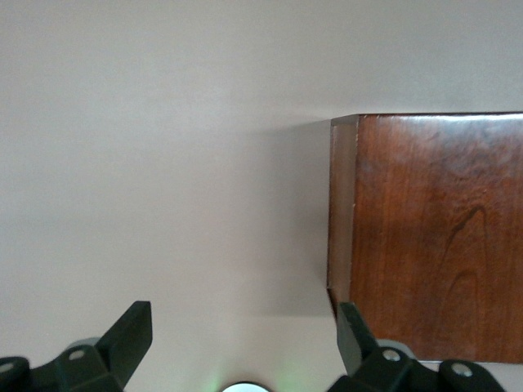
<question>How far must the end effector move forward until its tips are level with the box seen at (432, 237), in mm? A rough figure will do.</question>
<answer>243</answer>
<question>Left or right: where is the box seen at (432, 237) relative to the jaws?</question>
<answer>right</answer>
